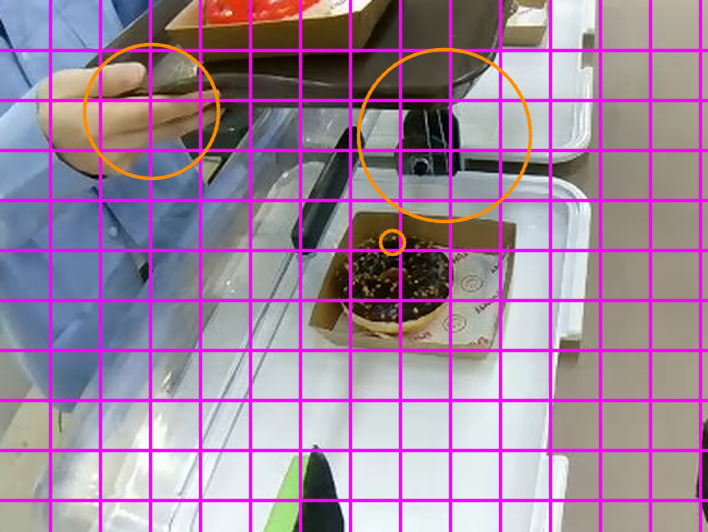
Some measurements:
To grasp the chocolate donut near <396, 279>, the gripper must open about 9.5 centimetres.
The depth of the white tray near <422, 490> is 42.5 centimetres.
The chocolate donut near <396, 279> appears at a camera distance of 54.3 centimetres.
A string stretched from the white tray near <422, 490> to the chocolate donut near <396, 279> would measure 18.1 centimetres.
